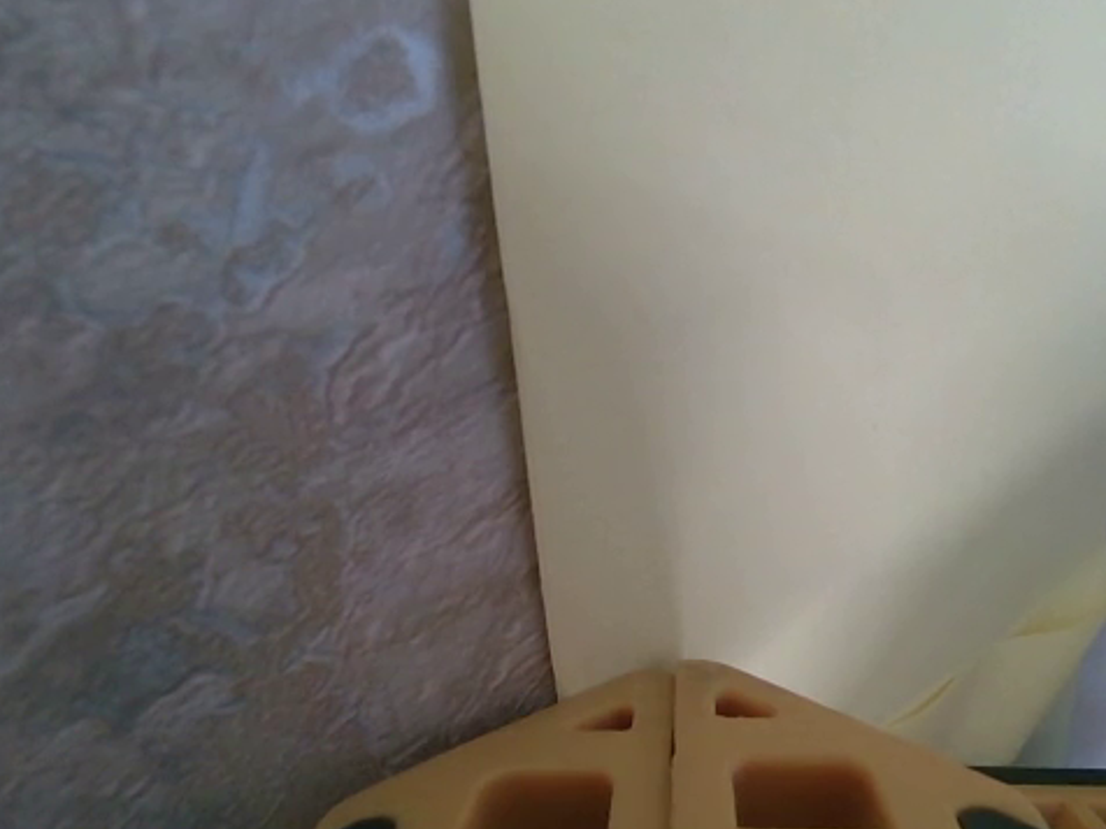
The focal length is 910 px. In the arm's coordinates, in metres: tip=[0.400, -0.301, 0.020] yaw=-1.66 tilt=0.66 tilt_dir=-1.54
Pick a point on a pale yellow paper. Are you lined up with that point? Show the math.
Pale yellow paper: at (837, 149)
Where the gripper would land if lowered straight down: (665, 703)
Gap right in the image: about 0.017 m
Gap up in the image: about 0.056 m
Image right, in the arm's axes = (cos(yaw), sin(yaw)) = (cos(-1.66), sin(-1.66)) = (-0.089, -0.996)
Image up, in the arm's axes = (-sin(yaw), cos(yaw)) = (0.996, -0.089)
Move = gap right * image right + gap up * image up = 0.017 * (-0.089, -0.996) + 0.056 * (0.996, -0.089) = (0.054, -0.022) m
New position = tip + move = (0.400, -0.301) + (0.054, -0.022) = (0.454, -0.323) m
Distance to move = sqrt(0.054^2 + (-0.022)^2) = 0.058 m
Lined up (within 0.02 m)? 0.058 >= 0.02, so no
